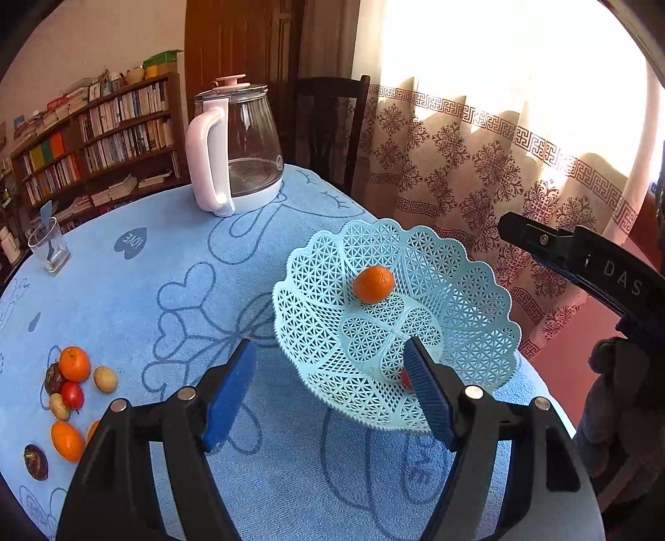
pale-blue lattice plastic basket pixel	[478, 291]
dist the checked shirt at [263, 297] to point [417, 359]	No checked shirt in this image.
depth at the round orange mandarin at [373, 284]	23.7 cm.
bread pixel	Not in frame.
